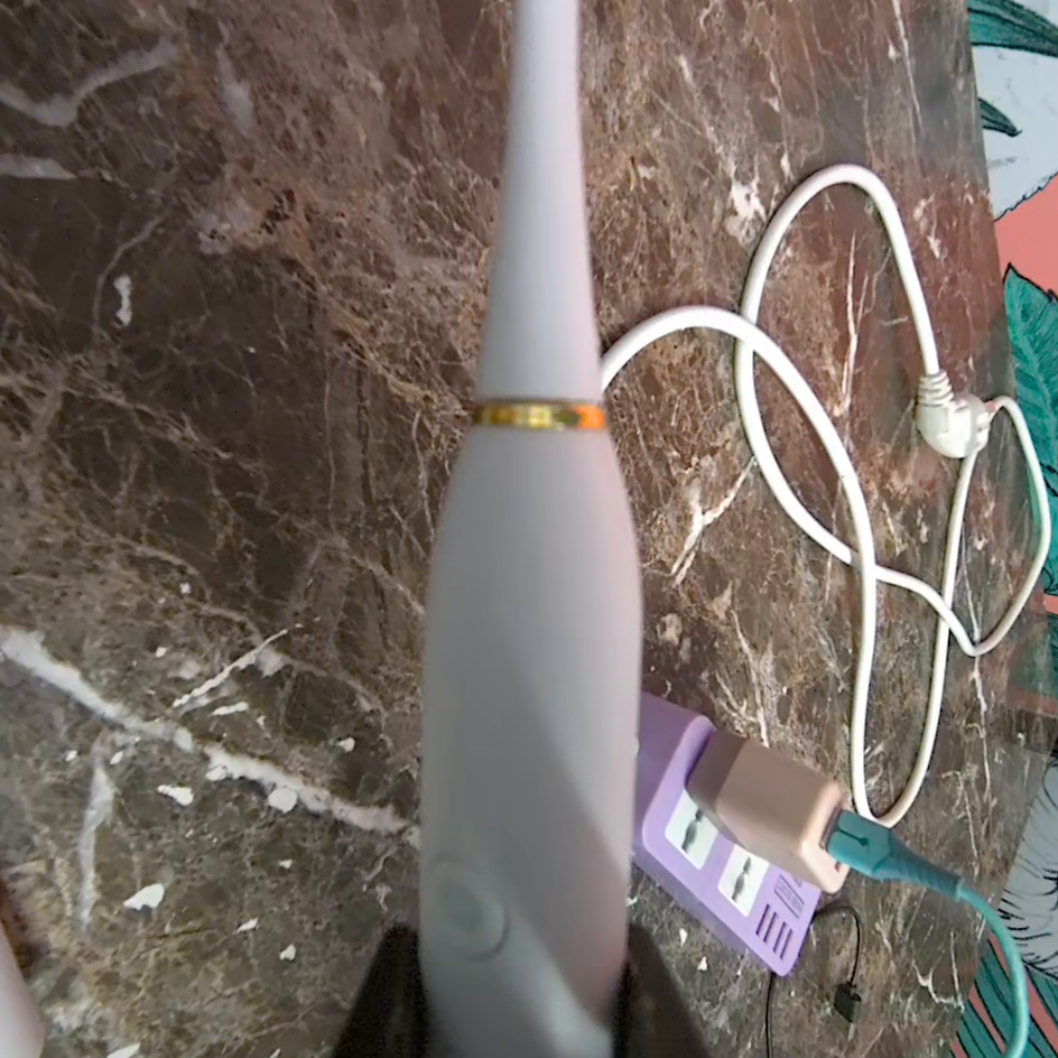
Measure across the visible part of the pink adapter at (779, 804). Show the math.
Physical span ≈ 3.3 cm
Opposite edges: (754, 854), (801, 762)
Apparent span = sqrt((801 - 754)^2 + (854 - 762)^2) = 103 px
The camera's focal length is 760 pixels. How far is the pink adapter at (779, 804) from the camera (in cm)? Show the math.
Distance = focal length * physical span / apparent span = 760 * 3.3 / 103 = 24.3 cm
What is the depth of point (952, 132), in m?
0.42
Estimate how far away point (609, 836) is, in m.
0.07
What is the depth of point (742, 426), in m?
0.32
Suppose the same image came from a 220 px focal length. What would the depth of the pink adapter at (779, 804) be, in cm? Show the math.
Distance = focal length * physical span / apparent span = 220 * 3.3 / 103 = 7.0 cm
